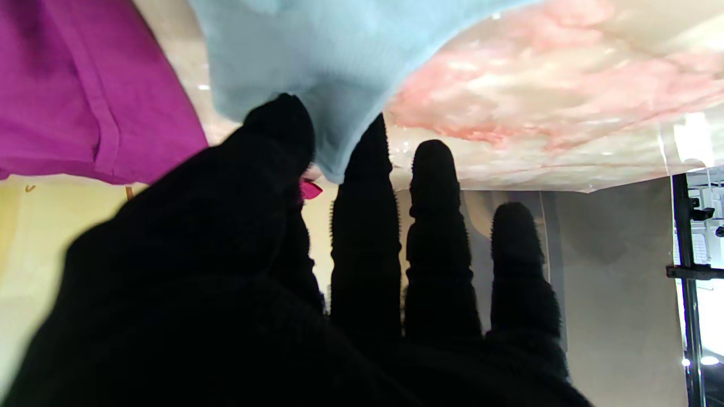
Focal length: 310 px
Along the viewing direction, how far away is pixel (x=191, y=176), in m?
Looks like 0.063 m.
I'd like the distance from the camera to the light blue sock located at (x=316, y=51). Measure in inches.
Around 3.8 in.
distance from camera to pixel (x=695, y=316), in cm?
About 48.7 cm from the camera.
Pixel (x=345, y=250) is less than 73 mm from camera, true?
Nope.
